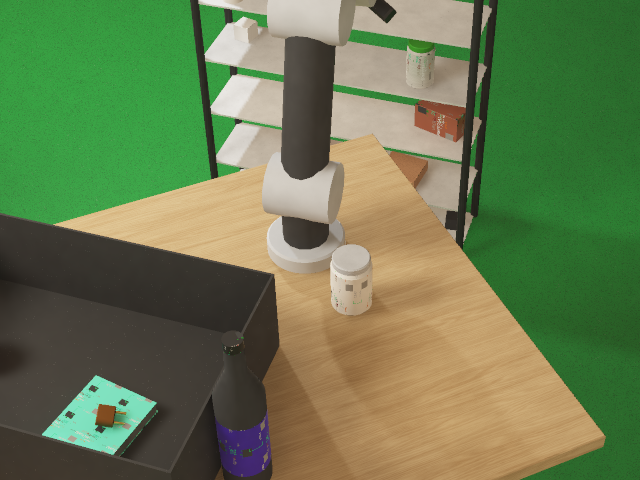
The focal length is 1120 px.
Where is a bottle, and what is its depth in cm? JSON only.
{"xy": [241, 416], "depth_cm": 155.4}
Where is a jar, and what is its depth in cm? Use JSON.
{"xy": [351, 279], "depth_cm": 187.3}
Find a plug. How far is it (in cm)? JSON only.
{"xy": [107, 416], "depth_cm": 173.6}
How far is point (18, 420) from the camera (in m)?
1.78
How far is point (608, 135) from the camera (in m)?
3.54
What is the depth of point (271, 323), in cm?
181.8
